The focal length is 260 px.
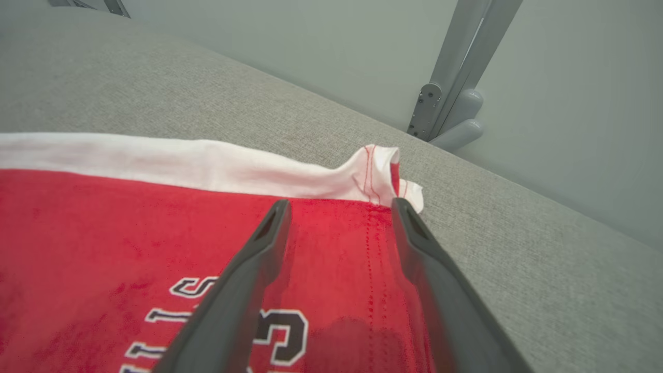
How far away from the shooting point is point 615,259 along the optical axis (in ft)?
0.445

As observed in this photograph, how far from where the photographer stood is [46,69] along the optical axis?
0.192 metres

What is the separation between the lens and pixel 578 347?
4.08 inches

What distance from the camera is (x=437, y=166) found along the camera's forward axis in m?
0.174

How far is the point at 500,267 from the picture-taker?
0.125 metres

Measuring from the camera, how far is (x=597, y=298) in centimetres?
11.9

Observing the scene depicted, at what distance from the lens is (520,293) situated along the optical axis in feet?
0.384

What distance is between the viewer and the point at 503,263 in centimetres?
12.6

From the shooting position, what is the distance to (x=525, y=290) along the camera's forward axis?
11.8 cm
